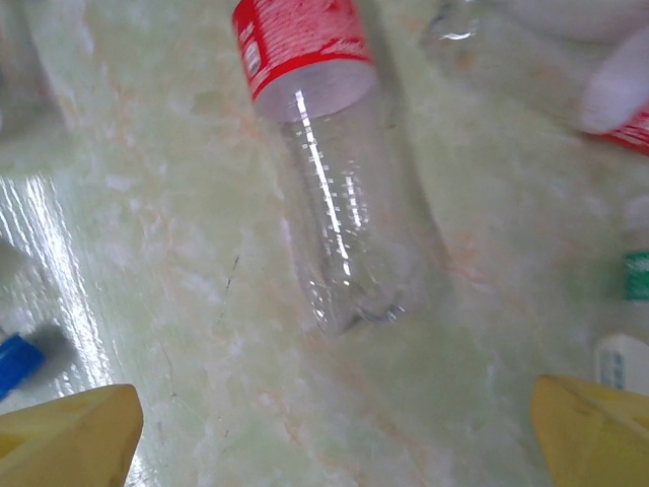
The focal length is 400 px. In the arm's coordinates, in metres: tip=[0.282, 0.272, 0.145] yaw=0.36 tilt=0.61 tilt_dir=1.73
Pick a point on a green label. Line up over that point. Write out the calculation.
Green label: pixel (634, 264)
Where the gripper would land: (302, 349)
Offset right in the image ≈ 0.181 m
Offset up in the image ≈ 0.042 m
Image right, in the arm's axes = (cos(yaw), sin(yaw)) = (cos(0.36), sin(0.36)) = (0.936, 0.352)
Image up, in the arm's axes = (-sin(yaw), cos(yaw)) = (-0.352, 0.936)
Move = offset right * image right + offset up * image up = 0.181 * (0.936, 0.352) + 0.042 * (-0.352, 0.936) = (0.155, 0.103) m
Goal = tip + move = (0.282, 0.272) + (0.155, 0.103) = (0.437, 0.375) m
Distance to move = sqrt(0.155^2 + 0.103^2) = 0.186 m
Already lined up (within 0.02 m)? 0.186 >= 0.02, so no
